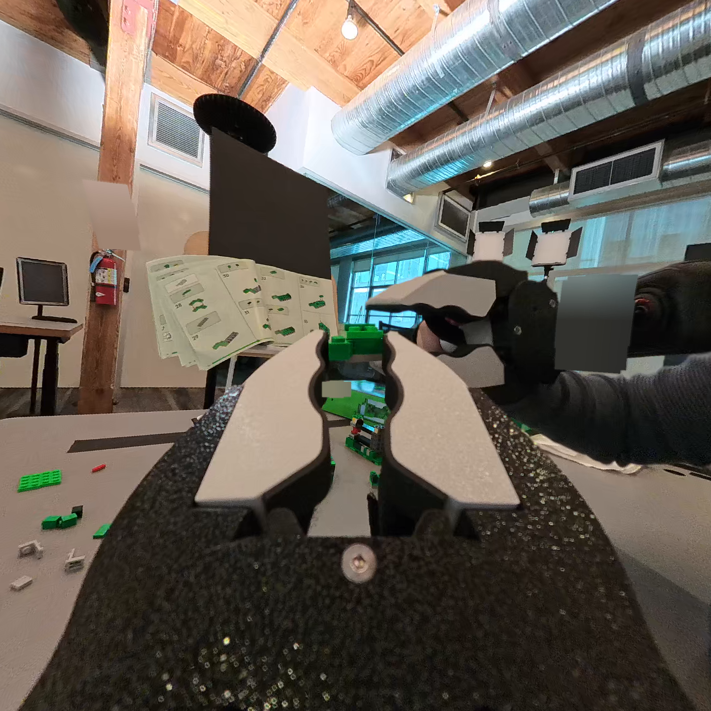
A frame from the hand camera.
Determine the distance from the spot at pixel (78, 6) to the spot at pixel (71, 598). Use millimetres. ~4115 millimetres
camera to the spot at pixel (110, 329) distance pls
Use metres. ~2.078 metres
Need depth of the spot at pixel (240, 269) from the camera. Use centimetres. ~56.4 centimetres
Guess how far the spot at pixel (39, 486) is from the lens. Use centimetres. ~32.4 centimetres
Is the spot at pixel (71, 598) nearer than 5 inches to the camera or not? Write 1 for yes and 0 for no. 0
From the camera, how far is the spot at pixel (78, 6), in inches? ~92.2 inches
